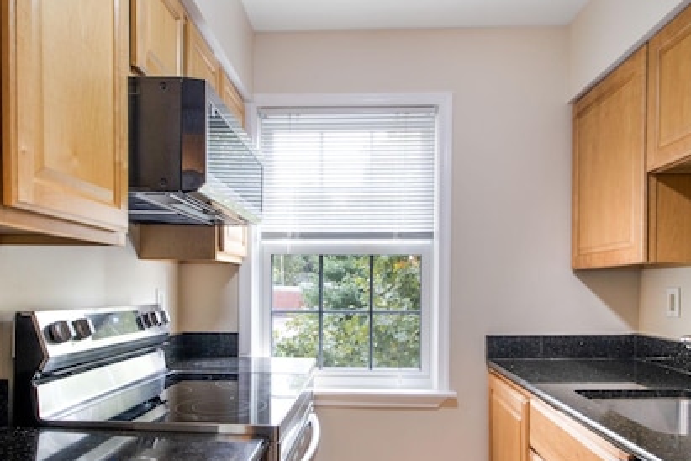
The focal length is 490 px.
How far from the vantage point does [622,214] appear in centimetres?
196

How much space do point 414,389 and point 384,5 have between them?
1.75 meters

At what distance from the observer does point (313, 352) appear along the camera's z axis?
2.41m

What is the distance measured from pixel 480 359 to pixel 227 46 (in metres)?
1.74

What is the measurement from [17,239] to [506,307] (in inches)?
77.5

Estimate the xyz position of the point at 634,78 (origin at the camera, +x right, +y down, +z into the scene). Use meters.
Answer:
(1.06, -0.55, 1.94)

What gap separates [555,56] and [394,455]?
2012 millimetres

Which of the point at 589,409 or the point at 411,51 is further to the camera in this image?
the point at 411,51

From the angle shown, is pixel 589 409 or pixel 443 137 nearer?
pixel 589 409

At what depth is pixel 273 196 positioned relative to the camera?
96.0 inches

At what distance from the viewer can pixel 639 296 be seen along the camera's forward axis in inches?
92.1

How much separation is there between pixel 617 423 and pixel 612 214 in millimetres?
1040

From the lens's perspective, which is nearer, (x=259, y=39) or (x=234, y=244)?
(x=234, y=244)

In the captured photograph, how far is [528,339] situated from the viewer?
90.7 inches

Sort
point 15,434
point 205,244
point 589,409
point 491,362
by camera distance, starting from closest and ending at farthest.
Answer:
point 15,434, point 589,409, point 205,244, point 491,362

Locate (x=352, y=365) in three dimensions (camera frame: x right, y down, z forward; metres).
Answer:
(0.03, 0.68, 2.41)

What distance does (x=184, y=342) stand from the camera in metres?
2.28

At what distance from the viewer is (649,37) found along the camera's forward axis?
6.09 ft

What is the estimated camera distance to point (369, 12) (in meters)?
2.30

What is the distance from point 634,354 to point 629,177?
2.91 feet

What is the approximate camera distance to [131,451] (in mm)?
966

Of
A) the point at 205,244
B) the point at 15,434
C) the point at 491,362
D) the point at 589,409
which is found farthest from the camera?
the point at 491,362

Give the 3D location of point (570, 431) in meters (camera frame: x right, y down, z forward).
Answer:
(0.64, 0.58, 1.40)
